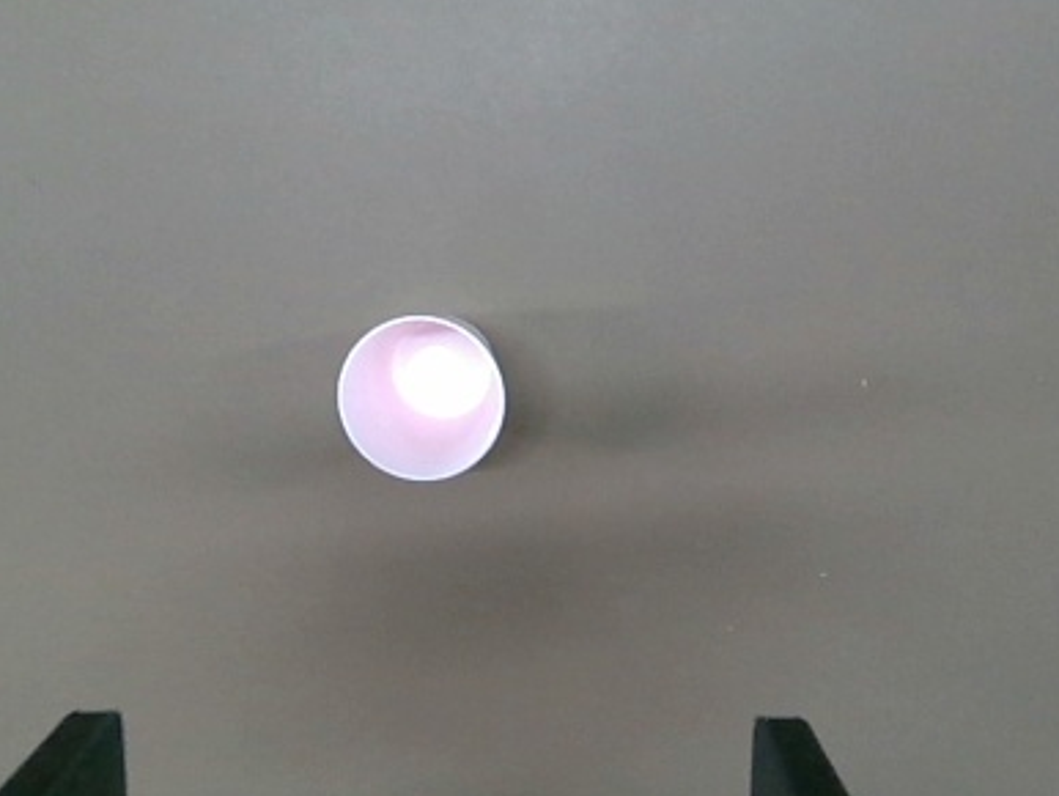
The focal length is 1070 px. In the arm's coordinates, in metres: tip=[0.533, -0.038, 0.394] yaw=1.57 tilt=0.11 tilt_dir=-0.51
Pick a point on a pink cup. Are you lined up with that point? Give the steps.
Pink cup: pixel (421, 382)
Spot straight below the gripper: (530, 319)
Offset right in the picture: about -0.058 m
Offset up in the picture: about -0.032 m
Picture right, in the arm's axes = (cos(yaw), sin(yaw)) = (cos(1.57), sin(1.57)) = (0.001, 1.000)
Picture up, in the arm's axes = (-sin(yaw), cos(yaw)) = (-1.000, 0.001)
Move = offset right * picture right + offset up * picture up = -0.058 * (0.001, 1.000) + (-0.032) * (-1.000, 0.001) = (0.032, -0.058) m
Goal = tip + move = (0.533, -0.038) + (0.032, -0.058) = (0.565, -0.096) m
Length of the move = sqrt(0.032^2 + (-0.058)^2) = 0.066 m
Lined up (within 0.02 m)? 0.066 >= 0.02, so no
